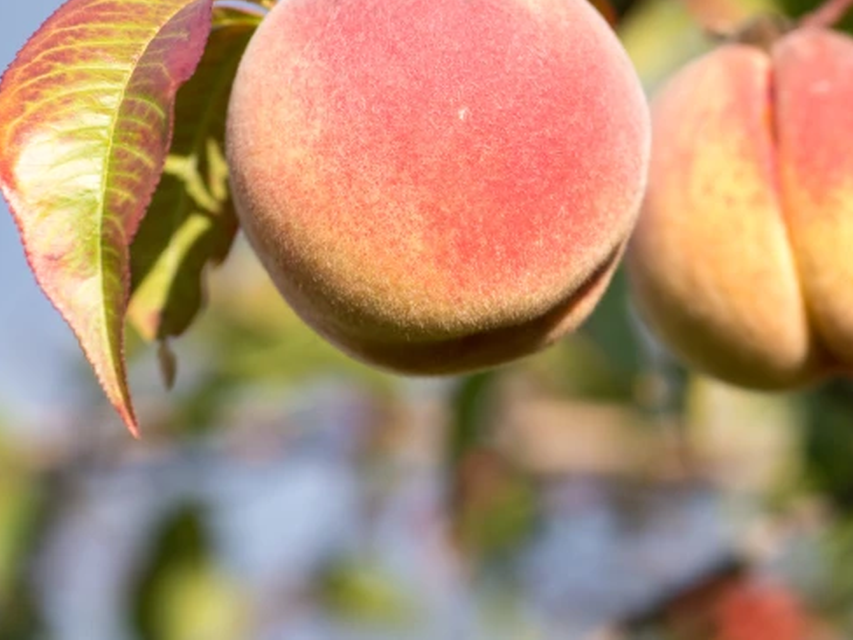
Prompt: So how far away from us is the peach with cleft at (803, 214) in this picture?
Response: About 0.385 metres from the camera.

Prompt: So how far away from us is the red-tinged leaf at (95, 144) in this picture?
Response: About 0.323 metres from the camera.

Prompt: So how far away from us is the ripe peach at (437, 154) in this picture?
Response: About 0.322 metres from the camera.

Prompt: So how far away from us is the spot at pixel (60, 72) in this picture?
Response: About 0.327 metres from the camera.

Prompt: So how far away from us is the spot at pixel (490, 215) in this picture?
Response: About 0.324 metres from the camera.

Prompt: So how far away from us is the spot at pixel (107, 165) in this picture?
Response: About 0.322 metres from the camera.

